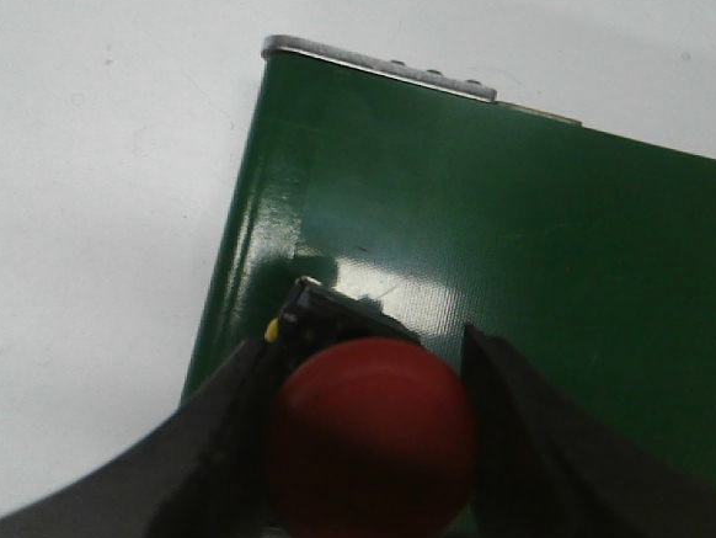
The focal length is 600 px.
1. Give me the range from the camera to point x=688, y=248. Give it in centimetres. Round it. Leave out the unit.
21
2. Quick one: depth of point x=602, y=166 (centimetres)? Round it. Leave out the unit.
21
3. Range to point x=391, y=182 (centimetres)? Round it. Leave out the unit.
20
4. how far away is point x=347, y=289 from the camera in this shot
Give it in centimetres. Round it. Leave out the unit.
20
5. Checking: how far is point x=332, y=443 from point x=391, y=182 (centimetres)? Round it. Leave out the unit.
11
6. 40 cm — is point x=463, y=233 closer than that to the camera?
yes
